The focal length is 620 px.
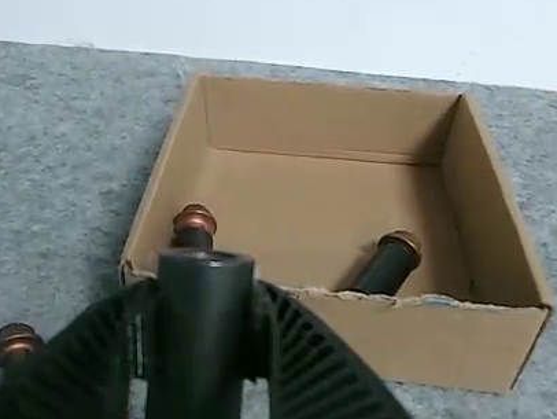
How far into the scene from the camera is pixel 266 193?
13.55 inches

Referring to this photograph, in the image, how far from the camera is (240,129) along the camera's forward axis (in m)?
0.36

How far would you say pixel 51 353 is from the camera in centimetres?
9.8

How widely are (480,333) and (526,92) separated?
286mm

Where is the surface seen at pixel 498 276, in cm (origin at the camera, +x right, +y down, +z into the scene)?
(9.2, 2.8, 26.9)

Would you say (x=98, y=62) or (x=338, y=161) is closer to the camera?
(x=338, y=161)

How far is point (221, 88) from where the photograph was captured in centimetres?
34.5

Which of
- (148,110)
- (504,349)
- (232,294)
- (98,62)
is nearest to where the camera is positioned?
(232,294)

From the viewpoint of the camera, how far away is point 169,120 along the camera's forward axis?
401 mm

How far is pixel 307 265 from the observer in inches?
11.90

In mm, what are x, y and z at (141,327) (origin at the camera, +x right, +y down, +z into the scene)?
(-26, 22, 115)

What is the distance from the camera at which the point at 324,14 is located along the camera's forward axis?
446mm

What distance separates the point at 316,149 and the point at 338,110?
2.9cm

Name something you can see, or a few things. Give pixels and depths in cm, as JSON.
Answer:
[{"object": "black sleeve", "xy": [196, 371], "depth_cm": 11.7}]

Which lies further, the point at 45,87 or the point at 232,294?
the point at 45,87

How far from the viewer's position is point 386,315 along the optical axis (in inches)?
8.97

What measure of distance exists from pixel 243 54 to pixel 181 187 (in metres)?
0.20

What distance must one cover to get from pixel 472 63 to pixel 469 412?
11.44 inches
